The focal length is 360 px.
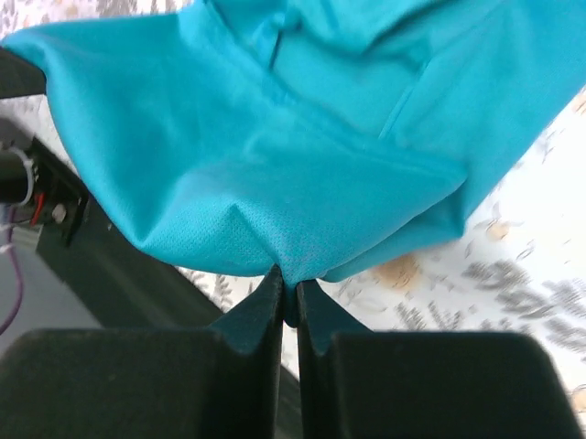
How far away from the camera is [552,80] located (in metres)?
0.182

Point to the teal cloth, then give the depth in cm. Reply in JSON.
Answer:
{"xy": [276, 137], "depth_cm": 22.4}

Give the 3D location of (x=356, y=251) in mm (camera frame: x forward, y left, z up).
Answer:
(141, -25, -11)

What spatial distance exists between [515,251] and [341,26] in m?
0.165

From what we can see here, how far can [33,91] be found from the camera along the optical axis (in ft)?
0.633

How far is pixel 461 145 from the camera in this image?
0.660 ft

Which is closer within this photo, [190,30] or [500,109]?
[500,109]

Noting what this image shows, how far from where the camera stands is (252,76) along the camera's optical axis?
250 mm

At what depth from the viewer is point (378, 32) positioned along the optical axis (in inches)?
8.08

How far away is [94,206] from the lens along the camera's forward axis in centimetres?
37.5

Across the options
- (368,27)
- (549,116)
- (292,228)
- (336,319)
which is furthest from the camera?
(368,27)

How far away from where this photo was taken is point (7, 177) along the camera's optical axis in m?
0.378

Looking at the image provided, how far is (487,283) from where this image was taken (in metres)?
0.208

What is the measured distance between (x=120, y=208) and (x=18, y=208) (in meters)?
0.361

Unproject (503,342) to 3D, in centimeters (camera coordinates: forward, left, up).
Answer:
(3.3, -2.0, -1.1)

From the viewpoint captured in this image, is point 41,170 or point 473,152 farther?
point 41,170

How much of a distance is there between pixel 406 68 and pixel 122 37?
178 millimetres

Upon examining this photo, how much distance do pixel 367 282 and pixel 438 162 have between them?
3.56 inches
